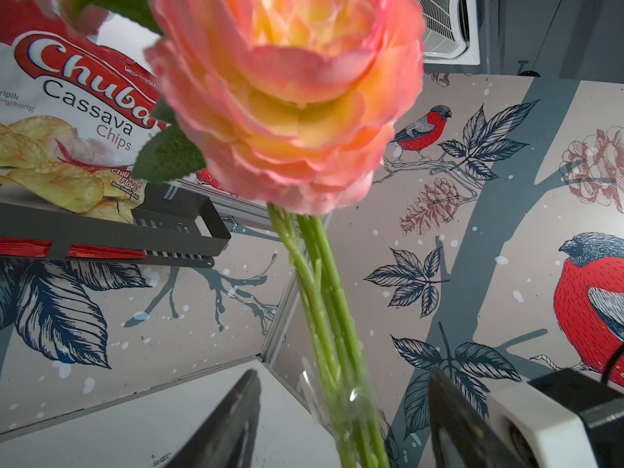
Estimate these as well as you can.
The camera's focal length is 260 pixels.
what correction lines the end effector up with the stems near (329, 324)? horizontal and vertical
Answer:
Left by 0.2 inches, up by 0.4 inches
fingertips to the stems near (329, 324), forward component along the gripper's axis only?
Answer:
Approximately 0.5 inches
